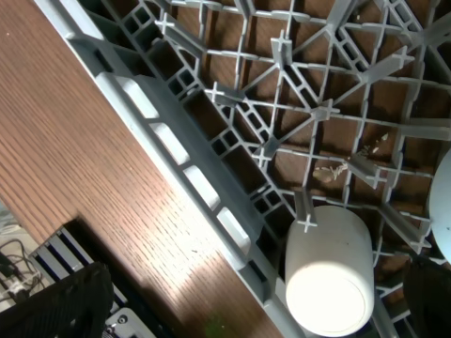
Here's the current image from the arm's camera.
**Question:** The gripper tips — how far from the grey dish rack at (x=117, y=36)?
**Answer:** About 26 cm straight-line.

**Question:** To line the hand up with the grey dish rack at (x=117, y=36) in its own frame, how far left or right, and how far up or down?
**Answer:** It's 12 cm left and 6 cm up in the gripper's frame.

